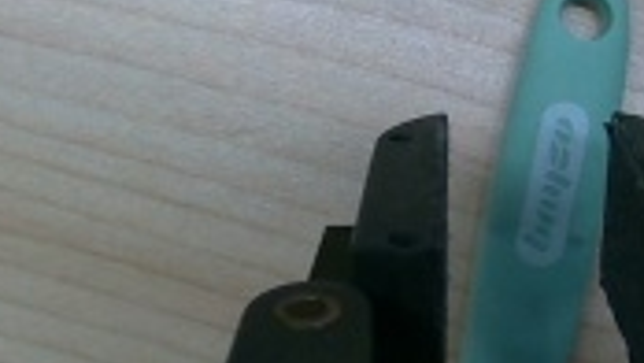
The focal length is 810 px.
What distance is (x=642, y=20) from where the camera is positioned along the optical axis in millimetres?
122

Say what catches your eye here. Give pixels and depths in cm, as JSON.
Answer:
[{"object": "mint-green handle", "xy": [542, 224], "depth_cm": 10.6}]

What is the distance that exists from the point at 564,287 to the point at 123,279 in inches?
2.72

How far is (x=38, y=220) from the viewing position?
0.137 metres

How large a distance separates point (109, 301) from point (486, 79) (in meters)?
0.070

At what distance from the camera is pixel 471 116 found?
12.6 centimetres

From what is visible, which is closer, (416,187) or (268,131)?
(416,187)

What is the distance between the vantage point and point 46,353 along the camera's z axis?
0.138 m

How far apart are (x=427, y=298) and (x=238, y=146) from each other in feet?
0.205

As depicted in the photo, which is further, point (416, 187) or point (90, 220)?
point (90, 220)

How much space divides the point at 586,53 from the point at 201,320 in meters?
0.073

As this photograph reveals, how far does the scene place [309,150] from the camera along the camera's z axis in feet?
0.428

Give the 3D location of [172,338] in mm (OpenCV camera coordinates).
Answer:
(-23, 25, 135)

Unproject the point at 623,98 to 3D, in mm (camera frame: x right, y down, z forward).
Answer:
(48, -13, 122)

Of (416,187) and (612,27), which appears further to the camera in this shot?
(612,27)

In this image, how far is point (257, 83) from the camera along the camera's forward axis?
0.431 ft

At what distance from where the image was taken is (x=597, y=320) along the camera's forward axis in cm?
12.4

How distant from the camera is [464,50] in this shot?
4.97 inches
